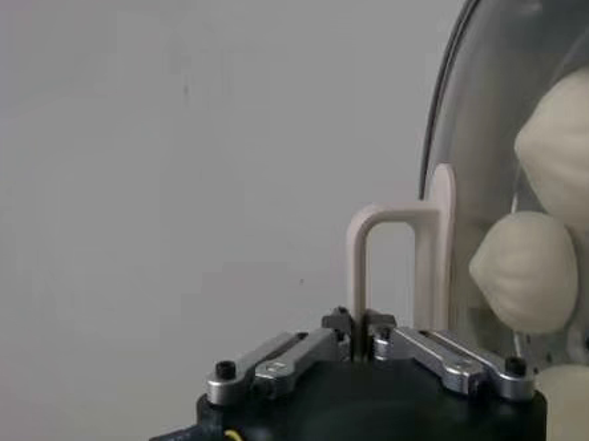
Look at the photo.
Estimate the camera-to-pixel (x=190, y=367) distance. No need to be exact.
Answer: 55 cm
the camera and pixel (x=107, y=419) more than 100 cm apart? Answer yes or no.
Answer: No
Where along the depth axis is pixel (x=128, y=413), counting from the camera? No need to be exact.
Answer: 56 cm
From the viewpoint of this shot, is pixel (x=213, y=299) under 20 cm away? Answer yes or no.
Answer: No
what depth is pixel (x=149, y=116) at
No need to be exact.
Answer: 52 cm
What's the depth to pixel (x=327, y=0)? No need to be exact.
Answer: 49 cm
